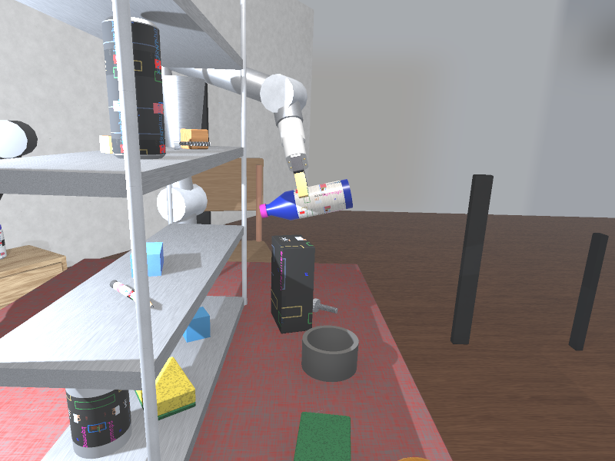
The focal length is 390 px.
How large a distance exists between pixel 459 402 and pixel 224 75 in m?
1.397

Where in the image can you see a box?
[292,283]

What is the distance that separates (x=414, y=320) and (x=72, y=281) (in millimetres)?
1698

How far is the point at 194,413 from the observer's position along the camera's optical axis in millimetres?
504

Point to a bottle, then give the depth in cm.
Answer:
(310,203), 82.2 cm

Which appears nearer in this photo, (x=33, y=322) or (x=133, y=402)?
(x=33, y=322)

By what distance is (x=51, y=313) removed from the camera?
41.5 cm

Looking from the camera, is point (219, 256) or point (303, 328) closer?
point (219, 256)

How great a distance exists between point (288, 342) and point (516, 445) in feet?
3.452

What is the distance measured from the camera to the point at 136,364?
0.331 meters

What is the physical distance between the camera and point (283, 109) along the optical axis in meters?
0.869

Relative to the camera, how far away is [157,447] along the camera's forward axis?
0.336m

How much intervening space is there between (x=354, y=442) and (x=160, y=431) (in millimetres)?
237

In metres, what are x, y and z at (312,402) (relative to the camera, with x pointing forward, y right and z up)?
(0.558, 0.007, -0.244)

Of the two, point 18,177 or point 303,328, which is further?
point 303,328

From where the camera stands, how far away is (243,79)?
748 millimetres

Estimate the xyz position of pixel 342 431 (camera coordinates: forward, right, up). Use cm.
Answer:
(45.2, 4.0, -23.1)

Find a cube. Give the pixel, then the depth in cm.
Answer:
[198, 326], 67.5 cm

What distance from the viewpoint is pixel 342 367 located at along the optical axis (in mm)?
604

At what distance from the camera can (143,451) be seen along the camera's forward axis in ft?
1.454

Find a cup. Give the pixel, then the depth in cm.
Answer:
[181,105], 65.0 cm
